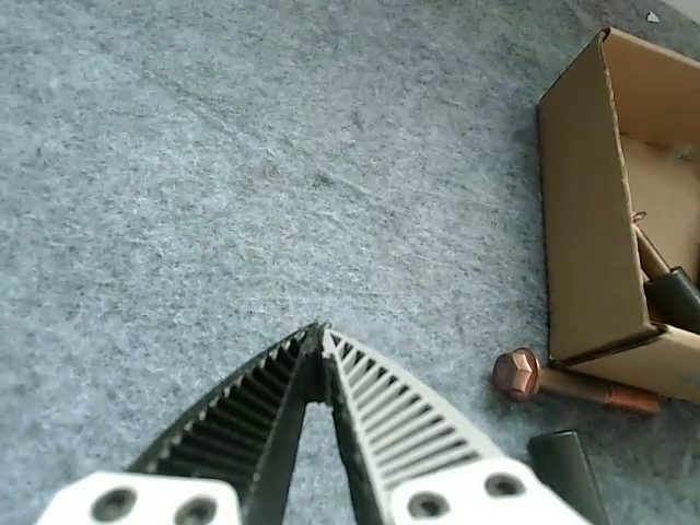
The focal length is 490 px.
How far are the spot at pixel column 305, row 71 and the spot at pixel column 444, row 324 from each other in cm? Return JSON.
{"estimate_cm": 13.4}
How far are the spot at pixel column 631, row 443 and the spot at pixel column 143, row 26 from each other in cm? Return JSON.
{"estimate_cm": 26.9}
How far are the spot at pixel column 498, row 373 and the spot at pixel column 632, row 298 from each other in cm? Return JSON.
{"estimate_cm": 5.3}
Distance of the spot at pixel column 305, row 71 from the lens in cm? Return JSON.
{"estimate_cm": 23.3}
Estimate the camera's range to the spot at pixel column 631, row 443. Use cm. Return JSON.
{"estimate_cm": 19.7}
I'd like the distance from the camera to the spot at pixel column 444, row 324. Use cm. Return JSON.
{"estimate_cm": 19.6}
